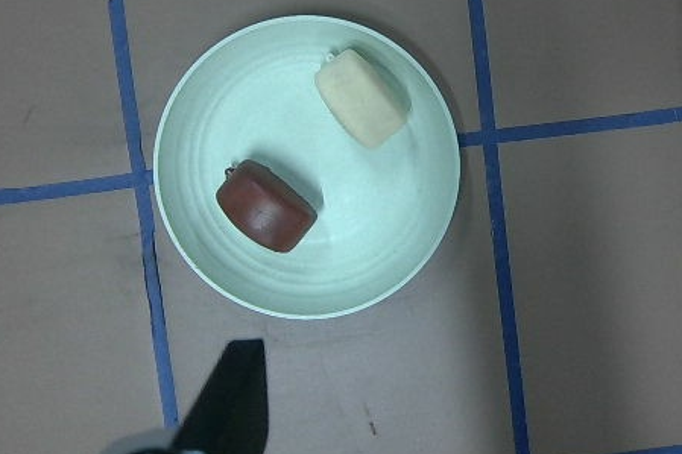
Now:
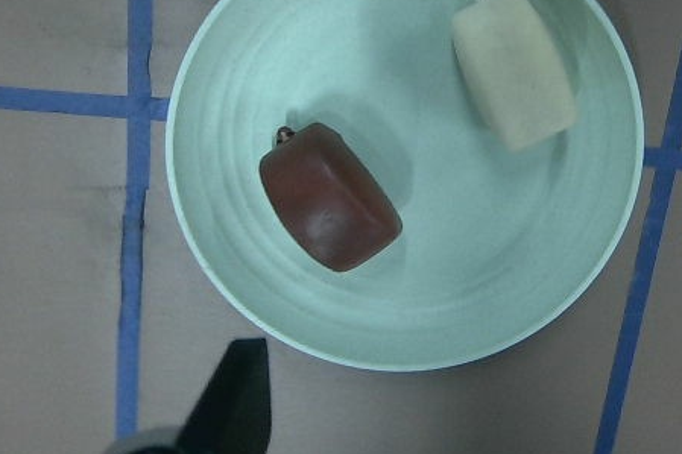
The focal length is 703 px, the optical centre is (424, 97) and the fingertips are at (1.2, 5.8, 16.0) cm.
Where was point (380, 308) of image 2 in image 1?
[320, 280]
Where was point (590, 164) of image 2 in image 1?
[432, 150]
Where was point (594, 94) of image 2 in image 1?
[421, 103]
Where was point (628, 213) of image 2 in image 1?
[458, 177]
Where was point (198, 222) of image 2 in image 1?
[188, 244]
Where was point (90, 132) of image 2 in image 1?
[112, 201]
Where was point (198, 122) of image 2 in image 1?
[175, 178]
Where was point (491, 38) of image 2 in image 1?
[338, 81]
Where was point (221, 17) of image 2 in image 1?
[174, 107]
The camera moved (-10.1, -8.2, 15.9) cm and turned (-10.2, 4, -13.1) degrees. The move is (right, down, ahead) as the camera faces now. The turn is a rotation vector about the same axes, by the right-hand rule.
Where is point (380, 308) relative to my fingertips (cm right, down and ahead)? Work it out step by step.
Same point in image 1: (320, 280)
Lens distortion: small
Corrected for the turn = (320, 280) rotated by (10.2, -4, 13.1) degrees = (249, 120)
Shift in y = 120 - 308 = -188 px
Pixels from centre = 120 - 97 = 23 px
Depth = (focal length * move down - pixels from centre * move ahead) / shift = (703 * (-8.2) - 23 * 15.9) / (-188) = (-5764.6 - 365.7) / (-188) = -6130.3 / (-188) = 32.6 cm
Right of the camera = (x - centre x) * depth / focal length = (380 - 424) * 32.6 / 703 = -2.0 cm
Down from the camera = (y - centre y) * depth / focal length = (308 - 97) * 32.6 / 703 = 9.8 cm
Offset = (right, down, depth) - fingertips = (-2.0, 9.8, 32.6) - (1.2, 5.8, 16.0) = (-3.2, 4.0, 16.6) cm
Between the fingers? no
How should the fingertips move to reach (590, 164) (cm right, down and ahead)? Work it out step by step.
Same point in image 1: (432, 150)
Lens distortion: small
Corrected for the turn = (432, 150) rotated by (10.2, -4, 13.1) degrees = (385, 20)
Shift in x = 385 - 590 = -205 px
Pixels from centre = 385 - 424 = -39 px
Depth = (focal length * move right - pixels from centre * move ahead) / shift = (703 * (-10.1) - (-39) * 15.9) / (-205) = (-7100.3 - (-620.1)) / (-205) = -6480.2 / (-205) = 31.6 cm
Right of the camera = (x - centre x) * depth / focal length = (590 - 424) * 31.6 / 703 = 7.5 cm
Down from the camera = (y - centre y) * depth / focal length = (164 - 97) * 31.6 / 703 = 3.0 cm
Offset = (right, down, depth) - fingertips = (7.5, 3.0, 31.6) - (1.2, 5.8, 16.0) = (6.3, -2.8, 15.6) cm
Between the fingers? no
